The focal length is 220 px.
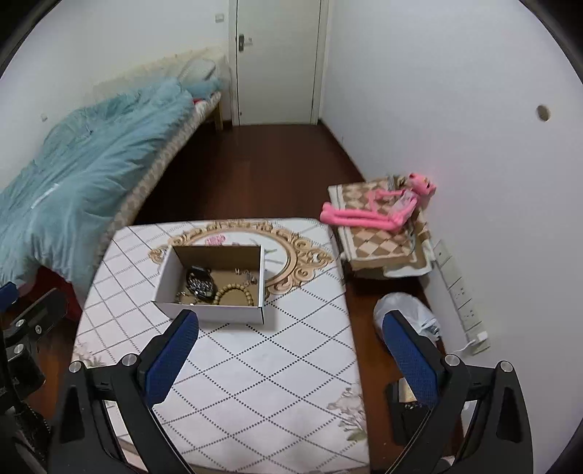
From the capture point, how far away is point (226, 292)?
15.65 inches

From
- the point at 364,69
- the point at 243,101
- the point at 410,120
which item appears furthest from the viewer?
the point at 243,101

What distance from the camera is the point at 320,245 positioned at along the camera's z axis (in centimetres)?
48.6

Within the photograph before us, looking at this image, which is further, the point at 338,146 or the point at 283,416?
the point at 338,146

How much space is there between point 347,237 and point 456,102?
67.0 cm

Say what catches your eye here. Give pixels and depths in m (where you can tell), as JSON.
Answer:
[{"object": "teal duvet", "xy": [80, 175]}, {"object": "power strip", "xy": [463, 302], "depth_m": 0.585}, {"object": "dark watch", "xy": [199, 282], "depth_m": 0.394}, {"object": "patterned table", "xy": [255, 364], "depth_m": 0.319}, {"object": "white plastic bag", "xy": [405, 310]}, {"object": "wooden bead bracelet", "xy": [233, 292]}]

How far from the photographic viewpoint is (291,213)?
1.228 meters

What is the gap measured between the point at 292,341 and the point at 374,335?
57.2 centimetres

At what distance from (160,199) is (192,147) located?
78.9 cm

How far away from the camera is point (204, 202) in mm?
1254

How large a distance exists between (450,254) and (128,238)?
3.335 feet

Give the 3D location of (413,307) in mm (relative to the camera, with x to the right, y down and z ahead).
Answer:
(446, 216, 704)

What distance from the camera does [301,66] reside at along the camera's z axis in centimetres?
168.1

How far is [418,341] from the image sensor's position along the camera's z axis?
7.8 cm

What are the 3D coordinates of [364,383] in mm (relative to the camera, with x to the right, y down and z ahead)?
(267, 480, 666)

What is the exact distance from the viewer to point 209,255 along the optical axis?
1.311 feet

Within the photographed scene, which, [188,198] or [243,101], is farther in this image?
[243,101]

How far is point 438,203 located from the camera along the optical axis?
0.704 m
